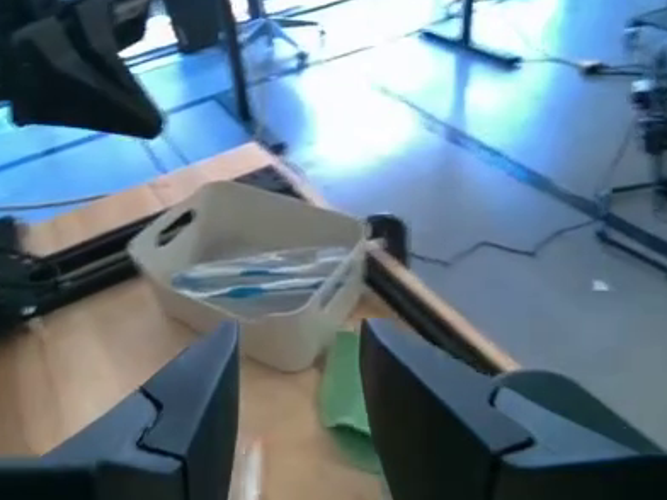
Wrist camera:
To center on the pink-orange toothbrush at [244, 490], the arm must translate left.
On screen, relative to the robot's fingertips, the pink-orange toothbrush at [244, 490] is lower.
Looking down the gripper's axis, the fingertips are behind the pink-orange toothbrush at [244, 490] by 21cm.
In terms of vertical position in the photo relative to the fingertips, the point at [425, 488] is further down.
